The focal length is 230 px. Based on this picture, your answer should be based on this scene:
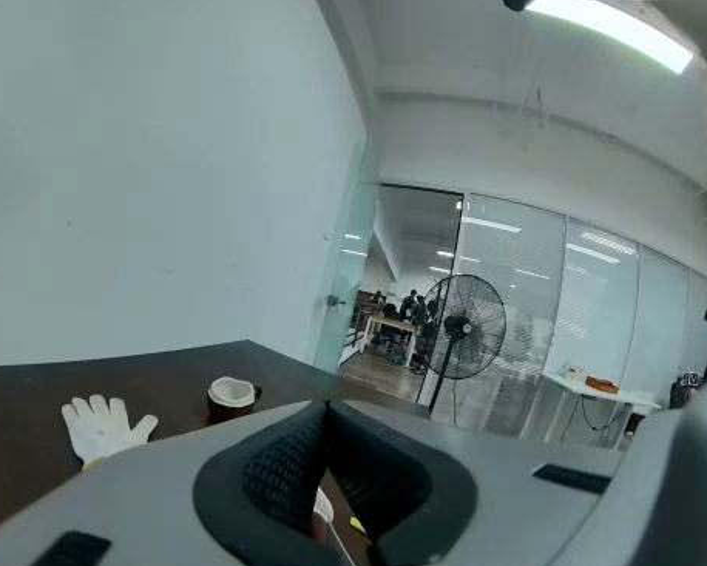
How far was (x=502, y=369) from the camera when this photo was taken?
2.296 meters

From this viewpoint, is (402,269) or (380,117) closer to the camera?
(380,117)

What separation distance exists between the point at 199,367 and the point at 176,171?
0.597m

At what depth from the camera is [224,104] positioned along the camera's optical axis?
60.3cm

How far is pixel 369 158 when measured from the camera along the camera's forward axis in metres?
2.148

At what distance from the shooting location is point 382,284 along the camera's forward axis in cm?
355.5

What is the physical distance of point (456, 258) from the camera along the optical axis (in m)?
2.479

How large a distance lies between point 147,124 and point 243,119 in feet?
1.239

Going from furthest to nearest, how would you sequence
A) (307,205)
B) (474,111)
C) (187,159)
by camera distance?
(474,111)
(307,205)
(187,159)

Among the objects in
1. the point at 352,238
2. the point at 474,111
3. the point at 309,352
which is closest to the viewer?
the point at 309,352

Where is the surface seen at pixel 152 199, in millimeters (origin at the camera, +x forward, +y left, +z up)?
(480, 537, 235)

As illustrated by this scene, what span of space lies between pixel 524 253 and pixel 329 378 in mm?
2550

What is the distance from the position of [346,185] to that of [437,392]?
1993mm

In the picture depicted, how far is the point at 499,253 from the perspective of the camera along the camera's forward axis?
237.5 centimetres

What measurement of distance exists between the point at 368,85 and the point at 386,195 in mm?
1347

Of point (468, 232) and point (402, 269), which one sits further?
point (402, 269)

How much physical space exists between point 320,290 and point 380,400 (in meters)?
1.148

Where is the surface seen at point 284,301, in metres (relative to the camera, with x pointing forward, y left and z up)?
(1.311, 0.398, -0.107)

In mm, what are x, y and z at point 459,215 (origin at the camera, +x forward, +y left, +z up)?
(2510, -1195, 764)

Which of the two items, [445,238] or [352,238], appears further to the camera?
[445,238]

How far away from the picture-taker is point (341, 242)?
198.3 centimetres

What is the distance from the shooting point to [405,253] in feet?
11.032

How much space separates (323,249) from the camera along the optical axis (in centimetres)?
167.4
